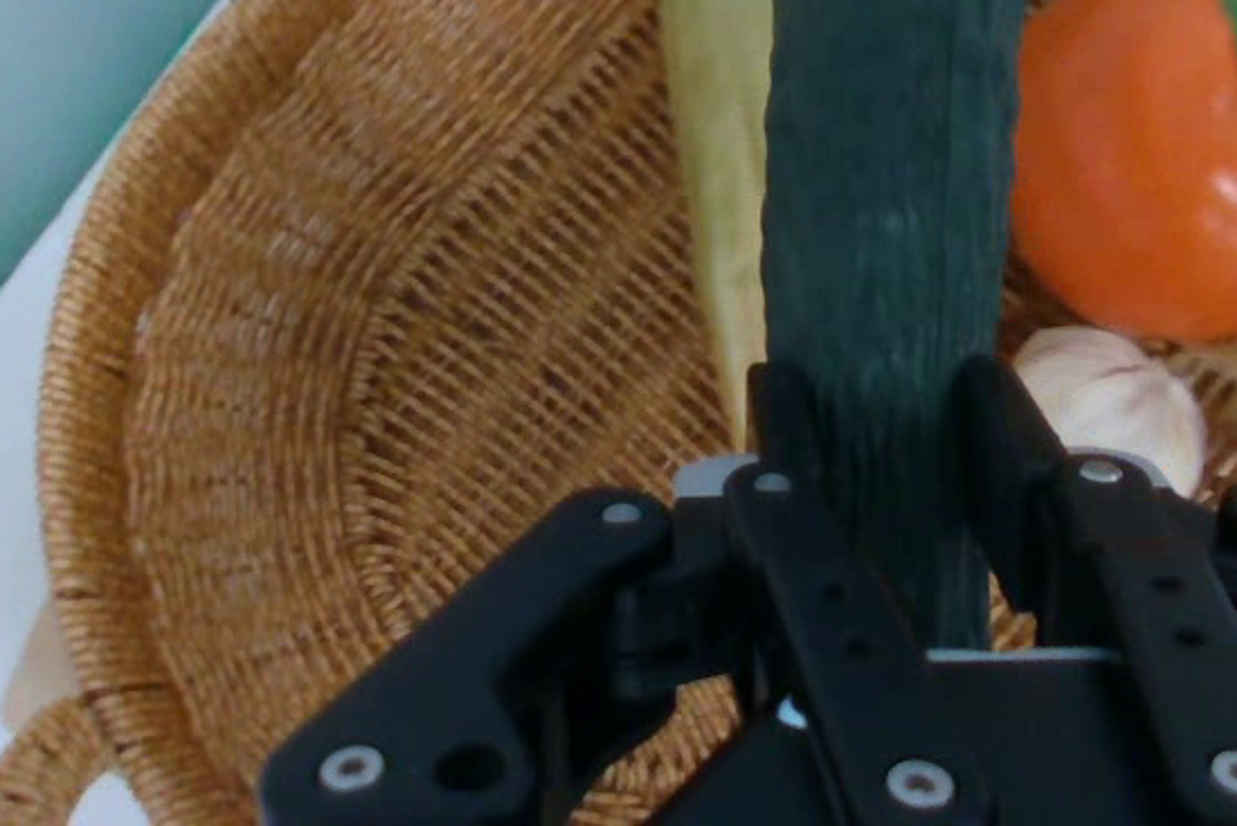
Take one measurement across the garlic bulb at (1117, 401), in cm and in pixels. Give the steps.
Real size: about 4.5 cm
Edge pixels: (1015, 359), (1204, 437)
Apparent size = sqrt((1204 - 1015)^2 + (437 - 359)^2) = 204 px
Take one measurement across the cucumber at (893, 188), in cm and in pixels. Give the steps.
Real size: about 3.3 cm
Edge pixels: (768, 180), (1008, 197)
Apparent size = sqrt((1008 - 768)^2 + (197 - 180)^2) = 241 px
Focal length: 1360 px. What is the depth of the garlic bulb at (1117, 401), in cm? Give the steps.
Depth = focal length * real size / apparent size = 1360 * 4.5 / 204 = 30.0 cm
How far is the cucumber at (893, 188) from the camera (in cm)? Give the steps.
Depth = focal length * real size / apparent size = 1360 * 3.3 / 241 = 18.6 cm
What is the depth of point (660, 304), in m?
0.35
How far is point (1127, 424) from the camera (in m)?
0.30
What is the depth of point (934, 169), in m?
0.18
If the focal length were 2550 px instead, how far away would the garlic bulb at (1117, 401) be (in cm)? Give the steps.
Depth = focal length * real size / apparent size = 2550 * 4.5 / 204 = 56.2 cm
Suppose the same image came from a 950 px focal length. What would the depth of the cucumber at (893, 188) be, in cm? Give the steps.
Depth = focal length * real size / apparent size = 950 * 3.3 / 241 = 13.0 cm
